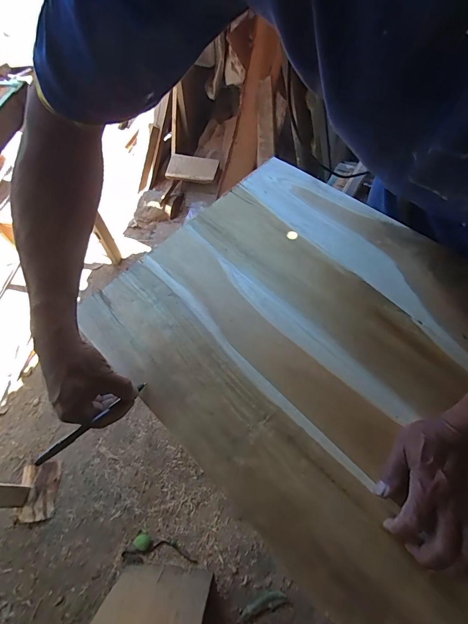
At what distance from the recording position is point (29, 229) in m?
0.319

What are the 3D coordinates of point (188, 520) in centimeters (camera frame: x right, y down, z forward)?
(-14.0, 64.9, 101.6)

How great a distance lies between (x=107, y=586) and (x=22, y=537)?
314mm

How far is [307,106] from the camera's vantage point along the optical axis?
1176 mm

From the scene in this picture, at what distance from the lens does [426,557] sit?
0.302 meters

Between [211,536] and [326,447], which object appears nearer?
[326,447]

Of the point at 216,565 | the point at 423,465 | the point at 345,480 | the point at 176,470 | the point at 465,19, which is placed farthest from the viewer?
the point at 176,470

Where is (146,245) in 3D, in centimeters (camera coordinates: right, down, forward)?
(-41.9, -31.9, 155.6)

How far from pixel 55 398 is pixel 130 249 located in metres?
1.282

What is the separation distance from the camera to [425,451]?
1.111 ft

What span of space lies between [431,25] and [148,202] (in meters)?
1.586

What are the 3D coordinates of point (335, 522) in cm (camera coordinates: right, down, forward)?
(10.8, 22.2, 34.5)

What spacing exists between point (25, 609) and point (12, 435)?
20.13 inches

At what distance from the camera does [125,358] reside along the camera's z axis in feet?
1.498

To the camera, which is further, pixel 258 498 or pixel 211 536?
pixel 211 536

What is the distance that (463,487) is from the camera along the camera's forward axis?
1.054ft

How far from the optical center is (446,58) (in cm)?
20.4

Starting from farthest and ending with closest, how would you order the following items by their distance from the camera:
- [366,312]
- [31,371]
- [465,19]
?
[31,371]
[366,312]
[465,19]

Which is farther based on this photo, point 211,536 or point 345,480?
point 211,536

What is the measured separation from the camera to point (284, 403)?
0.419 m

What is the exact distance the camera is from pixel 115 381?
0.381 metres

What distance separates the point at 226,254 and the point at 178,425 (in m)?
0.282

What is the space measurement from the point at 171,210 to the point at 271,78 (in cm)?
69.0
